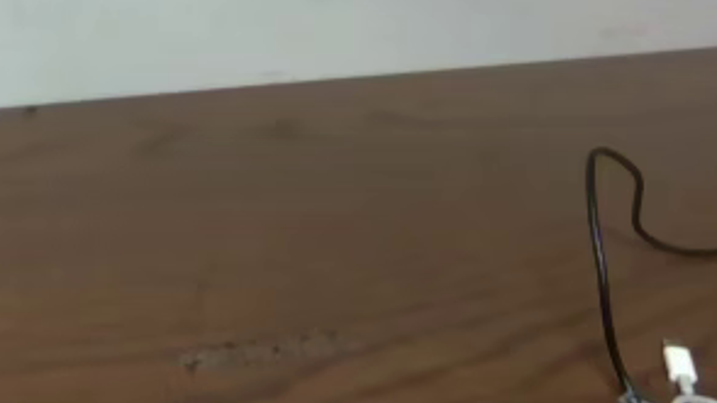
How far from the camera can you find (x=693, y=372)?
0.365m

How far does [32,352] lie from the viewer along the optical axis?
34.3 cm

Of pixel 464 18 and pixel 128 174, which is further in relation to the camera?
pixel 464 18

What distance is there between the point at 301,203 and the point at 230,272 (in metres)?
0.078

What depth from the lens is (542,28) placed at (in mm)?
645

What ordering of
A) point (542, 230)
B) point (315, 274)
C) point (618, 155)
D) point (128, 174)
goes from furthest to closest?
point (618, 155)
point (128, 174)
point (542, 230)
point (315, 274)

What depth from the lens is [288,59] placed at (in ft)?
1.973

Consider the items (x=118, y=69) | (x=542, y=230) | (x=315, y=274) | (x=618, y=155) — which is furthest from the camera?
(x=118, y=69)

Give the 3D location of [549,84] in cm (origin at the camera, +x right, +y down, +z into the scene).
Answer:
(13.6, -8.6, 62.7)

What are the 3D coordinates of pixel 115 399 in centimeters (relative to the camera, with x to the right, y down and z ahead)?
(-10.3, 8.5, 32.5)

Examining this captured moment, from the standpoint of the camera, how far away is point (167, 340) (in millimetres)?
359

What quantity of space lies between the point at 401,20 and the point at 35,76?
27.5cm

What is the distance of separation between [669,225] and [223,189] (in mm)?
246

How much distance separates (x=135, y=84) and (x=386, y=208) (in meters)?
0.232

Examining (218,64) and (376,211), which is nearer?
(376,211)

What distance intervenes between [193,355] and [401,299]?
0.106 m

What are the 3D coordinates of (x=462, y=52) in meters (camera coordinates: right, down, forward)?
(0.075, -0.114, 0.638)

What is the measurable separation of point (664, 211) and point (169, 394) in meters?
0.296

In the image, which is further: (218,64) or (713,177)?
(218,64)

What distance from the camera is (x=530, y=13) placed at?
63.6cm

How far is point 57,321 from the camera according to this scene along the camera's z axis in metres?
0.365

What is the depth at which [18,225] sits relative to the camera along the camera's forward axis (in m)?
0.431

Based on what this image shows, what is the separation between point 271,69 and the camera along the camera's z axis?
60.2 cm
